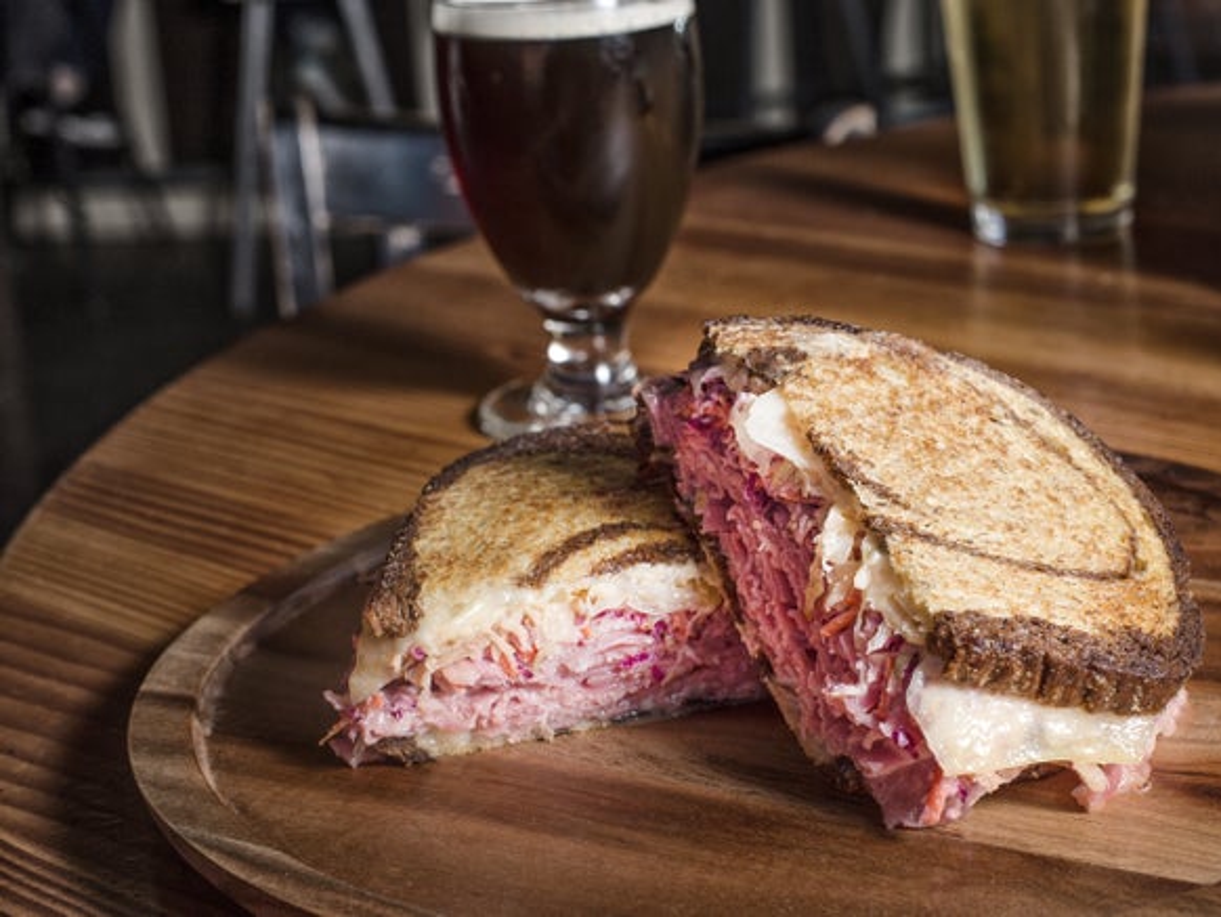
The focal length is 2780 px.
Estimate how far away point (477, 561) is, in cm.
74.1
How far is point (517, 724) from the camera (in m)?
0.73
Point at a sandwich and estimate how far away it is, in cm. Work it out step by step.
Pixel: (930, 565)
Edge pixels: (695, 364), (1148, 754)
Span in the image = √((1148 − 695)² + (754 − 364)²) = 598 px
True span ≈ 15.5 cm
Distance = focal length × true span ÷ span in the image = 2780 × 15.5 ÷ 598 = 72.1 cm
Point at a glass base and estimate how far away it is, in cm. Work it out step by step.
Pixel: (540, 410)
Edge pixels: (475, 414), (634, 408)
Span in the image = √((634 − 475)² + (414 − 408)²) = 159 px
True span ≈ 5.5 cm
Distance = focal length × true span ÷ span in the image = 2780 × 5.5 ÷ 159 = 96.2 cm
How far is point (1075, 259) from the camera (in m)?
1.12
